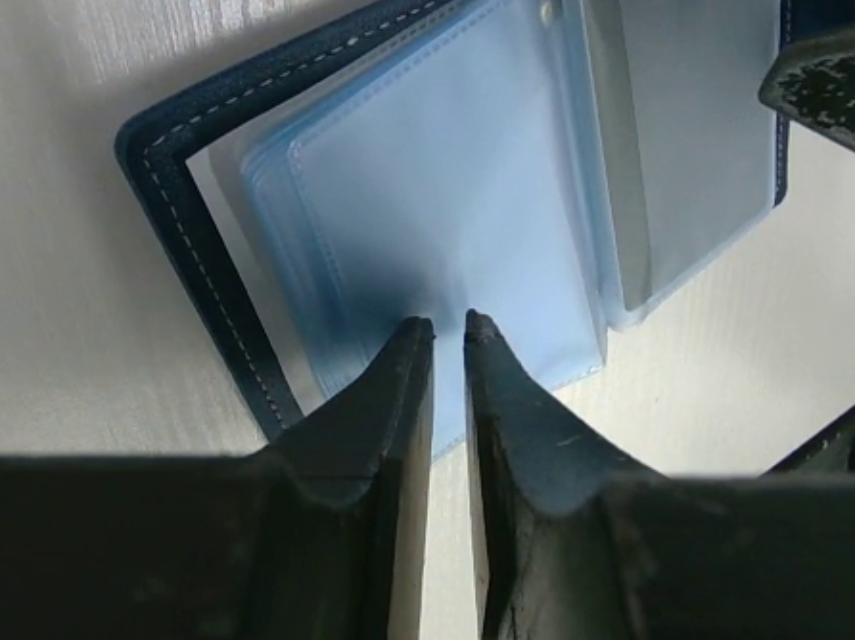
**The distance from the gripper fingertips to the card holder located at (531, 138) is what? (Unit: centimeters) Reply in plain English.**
The card holder located at (531, 138) is located 4.2 centimeters from the end effector's fingertips.

